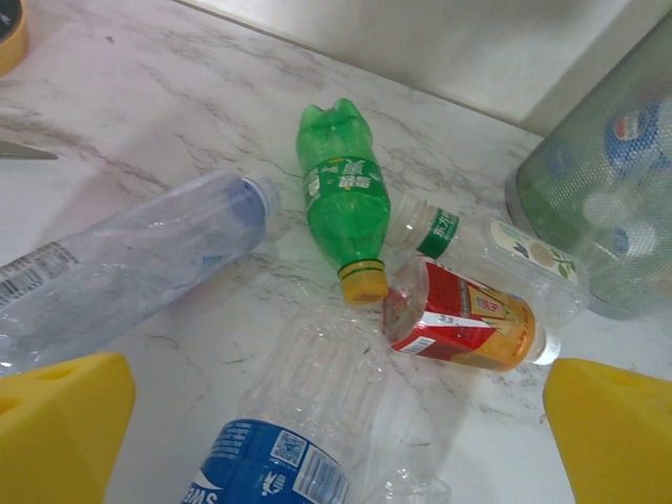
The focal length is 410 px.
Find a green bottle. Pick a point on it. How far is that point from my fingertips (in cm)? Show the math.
Where the fingertips would meet: at (338, 378), depth ≈ 9.5 cm
Green bottle: at (343, 186), depth ≈ 27.6 cm
Ahead = object depth - fingertip depth = 27.6 - 9.5 = 18.1 cm
Right of the fingertips ≈ 0.5 cm
Down from the fingertips ≈ -7.2 cm
Straight-line distance = √(ahead² + right² + down²) = √(18.1² + 0.5² + (-7.2)²) = 19.5 cm
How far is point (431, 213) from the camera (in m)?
0.322
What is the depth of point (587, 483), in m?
0.081
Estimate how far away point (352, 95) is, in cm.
44.3
